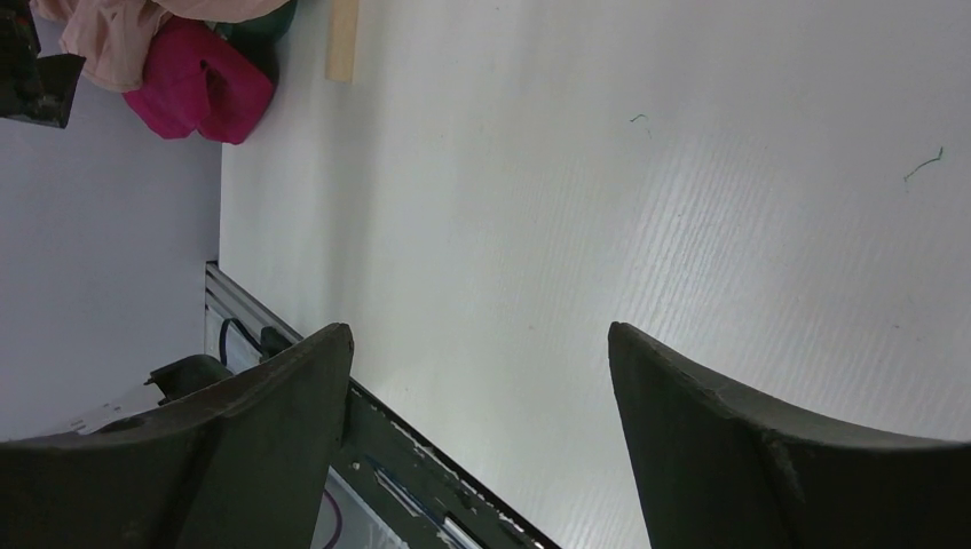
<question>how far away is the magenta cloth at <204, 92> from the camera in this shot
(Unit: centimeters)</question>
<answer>Somewhere near 46.4 cm.</answer>
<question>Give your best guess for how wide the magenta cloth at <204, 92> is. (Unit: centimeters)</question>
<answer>Best guess: 14.5 cm.</answer>
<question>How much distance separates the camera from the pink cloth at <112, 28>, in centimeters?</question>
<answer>Roughly 47.7 cm from the viewpoint.</answer>
